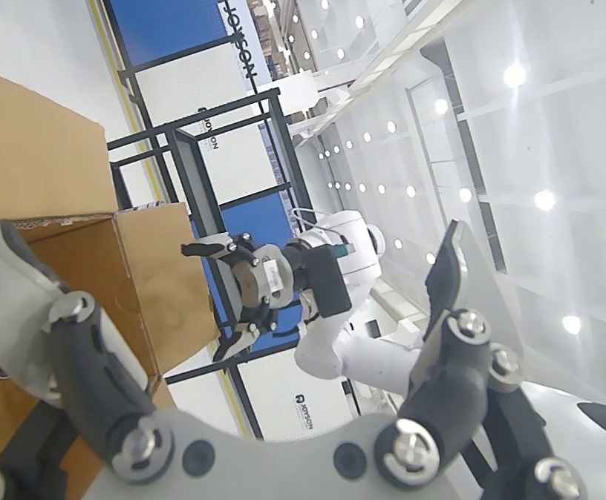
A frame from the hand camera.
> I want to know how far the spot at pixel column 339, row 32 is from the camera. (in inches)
about 236.7 in
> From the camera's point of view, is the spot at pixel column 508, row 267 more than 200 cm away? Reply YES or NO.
YES
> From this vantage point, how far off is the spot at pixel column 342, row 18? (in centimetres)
about 586.8 cm
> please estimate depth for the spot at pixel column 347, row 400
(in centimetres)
about 357.5 cm
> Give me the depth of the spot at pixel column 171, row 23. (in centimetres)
about 278.0 cm
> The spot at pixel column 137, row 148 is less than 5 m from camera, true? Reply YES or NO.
YES
